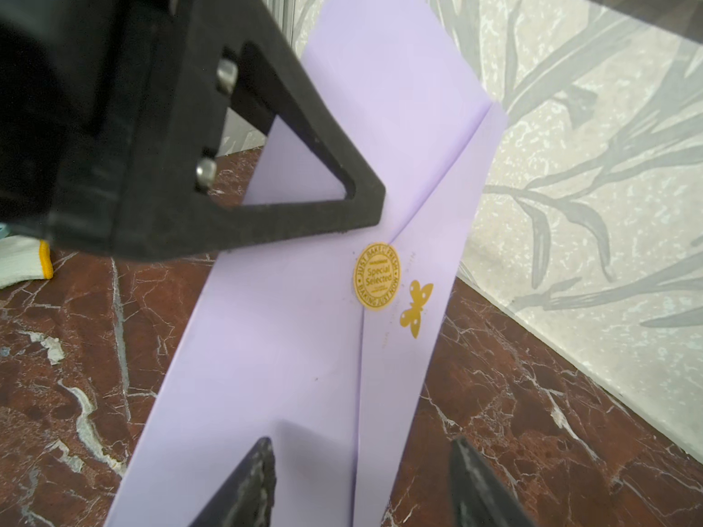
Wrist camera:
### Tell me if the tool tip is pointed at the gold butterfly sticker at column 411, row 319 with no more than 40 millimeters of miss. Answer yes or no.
Yes

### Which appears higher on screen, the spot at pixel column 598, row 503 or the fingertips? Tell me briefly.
In the camera image, the fingertips appear higher than the spot at pixel column 598, row 503.

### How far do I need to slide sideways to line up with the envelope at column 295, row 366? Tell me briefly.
Roughly 23 millimeters to the left for the envelope at column 295, row 366.

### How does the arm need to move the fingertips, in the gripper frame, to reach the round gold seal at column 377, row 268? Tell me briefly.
About 6 millimeters to the right, 35 millimeters up and 49 millimeters forward.

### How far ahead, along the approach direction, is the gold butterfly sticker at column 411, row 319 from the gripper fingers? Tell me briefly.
Roughly 52 millimeters.

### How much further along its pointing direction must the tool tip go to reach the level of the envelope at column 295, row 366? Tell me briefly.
19 millimeters.

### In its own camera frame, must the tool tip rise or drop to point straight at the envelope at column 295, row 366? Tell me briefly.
Looks like up.

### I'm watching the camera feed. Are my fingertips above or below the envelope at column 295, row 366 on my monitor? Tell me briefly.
In the photo, the fingertips are below the envelope at column 295, row 366.

